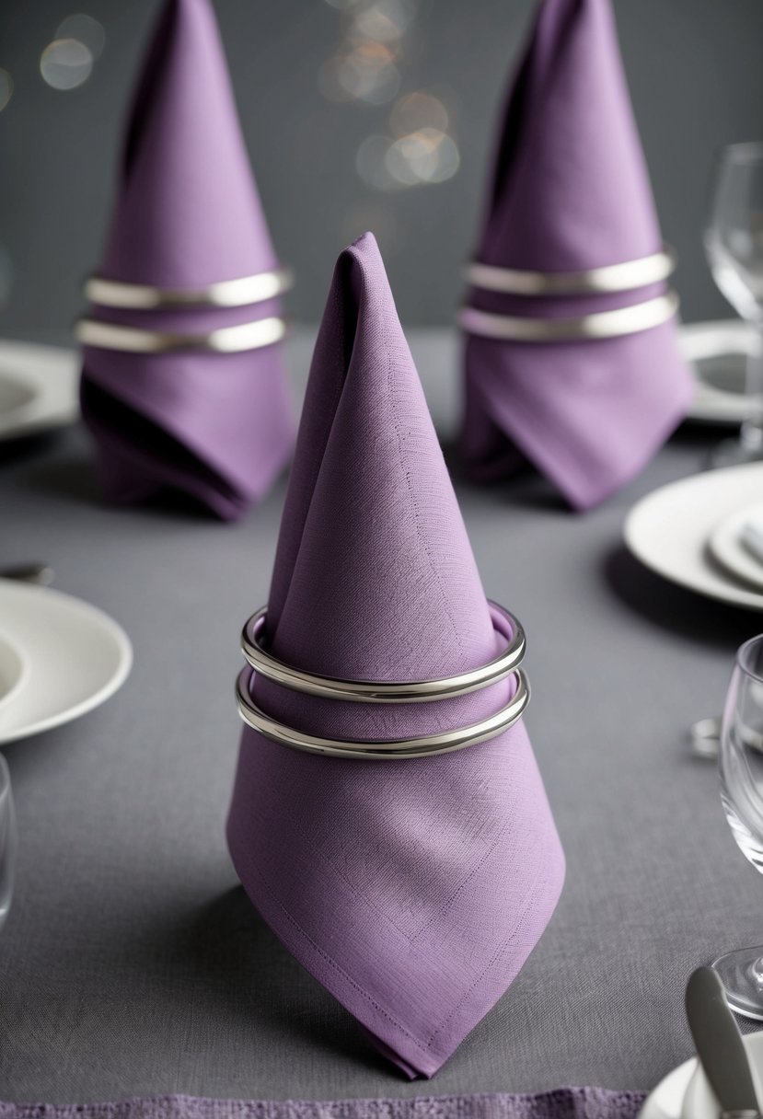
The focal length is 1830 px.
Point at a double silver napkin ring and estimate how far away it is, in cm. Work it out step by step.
Pixel: (384, 696)
Edge pixels: (236, 700), (529, 694)
Apparent size = sqrt((529 - 236)**2 + (700 - 694)**2) = 293 px
Physical size ~ 7.0 cm
Distance = focal length * physical size / apparent size = 1830 * 7.0 / 293 = 43.7 cm
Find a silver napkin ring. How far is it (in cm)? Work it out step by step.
Pixel: (375, 744)
Edge pixels: (245, 721), (507, 729)
Apparent size = sqrt((507 - 245)**2 + (729 - 721)**2) = 262 px
Physical size ~ 6.3 cm
Distance = focal length * physical size / apparent size = 1830 * 6.3 / 262 = 44.0 cm
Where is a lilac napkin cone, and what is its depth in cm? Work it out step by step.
Pixel: (389, 610)
Edge pixels: (349, 248), (423, 1073)
Apparent size = sqrt((423 - 349)**2 + (1073 - 248)**2) = 828 px
Physical size ~ 20.0 cm
Distance = focal length * physical size / apparent size = 1830 * 20.0 / 828 = 44.2 cm
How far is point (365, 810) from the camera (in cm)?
44.0
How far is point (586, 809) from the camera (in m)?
0.545
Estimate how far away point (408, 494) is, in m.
0.438
